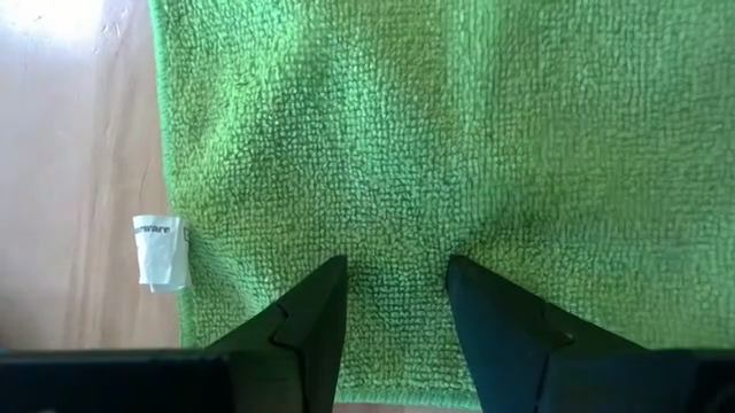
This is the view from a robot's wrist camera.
* **the white care tag forward distance from tips along the gripper's axis:** 0.006 m
* **the white care tag offset left or right of the fingertips:** Left 0.073 m
* **Image-frame vertical shift to point the fingers at the towel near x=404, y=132:** Up
